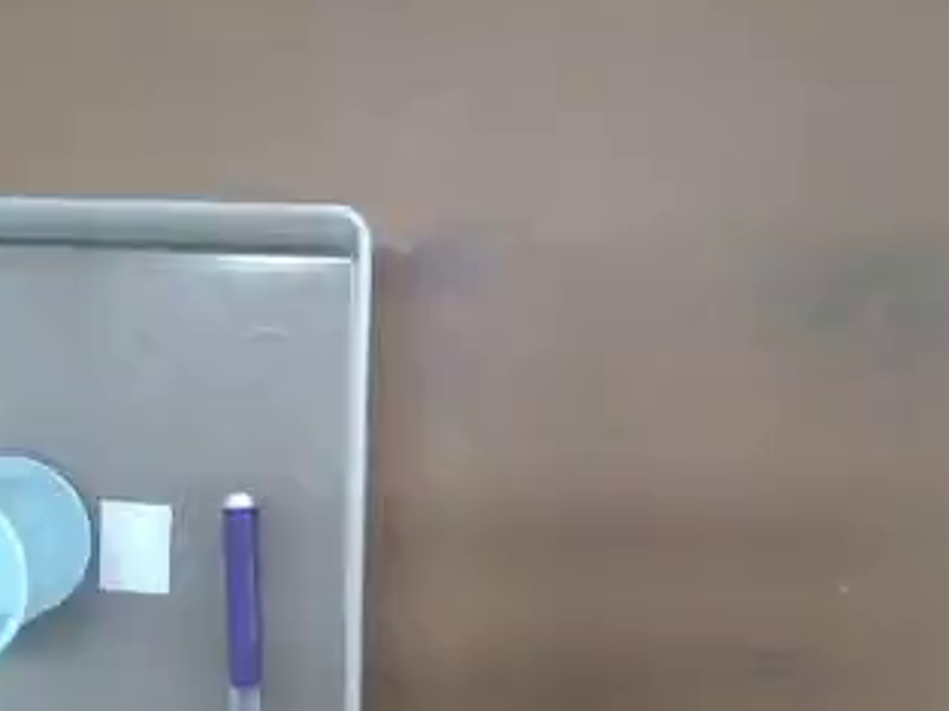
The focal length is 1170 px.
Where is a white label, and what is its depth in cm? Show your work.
Pixel: (134, 527)
Edge pixels: (136, 503), (136, 591)
Size in pixels = 591 − 503 = 88 px
Physical size ≈ 4.5 cm
Depth = focal length × physical size / size in pixels = 1170 × 4.5 / 88 = 59.8 cm
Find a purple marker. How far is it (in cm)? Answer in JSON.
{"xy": [240, 512], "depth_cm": 58.5}
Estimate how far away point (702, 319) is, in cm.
57.5
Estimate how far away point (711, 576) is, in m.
0.595
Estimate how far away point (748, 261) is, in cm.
57.1
